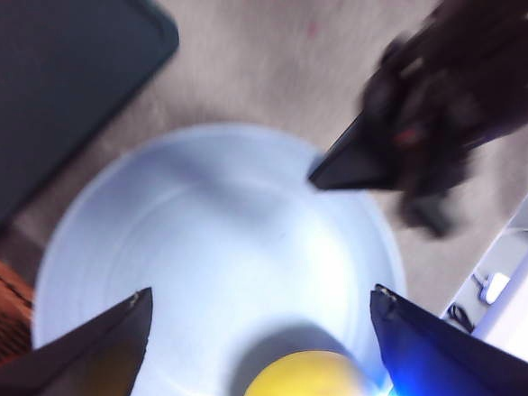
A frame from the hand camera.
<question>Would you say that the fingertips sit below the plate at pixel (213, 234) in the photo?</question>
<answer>Yes</answer>
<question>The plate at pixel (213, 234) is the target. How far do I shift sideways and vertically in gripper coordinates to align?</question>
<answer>Left 1.6 inches and down 2.3 inches</answer>
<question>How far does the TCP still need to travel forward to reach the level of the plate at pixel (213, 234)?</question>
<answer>7.6 inches</answer>
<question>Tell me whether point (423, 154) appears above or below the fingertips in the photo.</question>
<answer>Above</answer>
